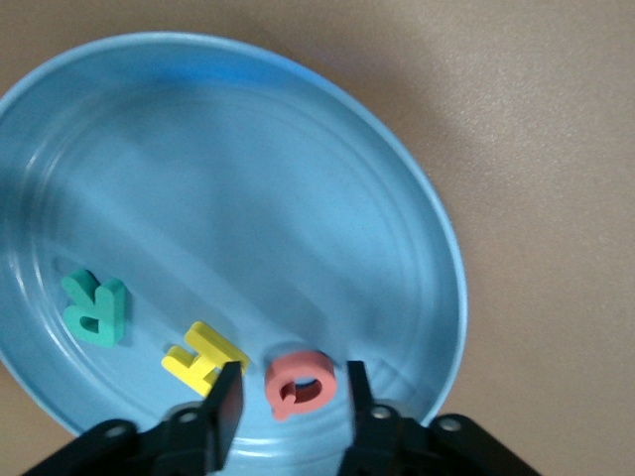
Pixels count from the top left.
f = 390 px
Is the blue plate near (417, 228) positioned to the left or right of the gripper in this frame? Right.
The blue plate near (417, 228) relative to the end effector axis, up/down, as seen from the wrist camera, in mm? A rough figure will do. Up: 66 millimeters.
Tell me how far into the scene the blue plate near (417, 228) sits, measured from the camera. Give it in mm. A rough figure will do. 136 millimeters.
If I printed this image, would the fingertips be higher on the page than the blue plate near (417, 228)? No.
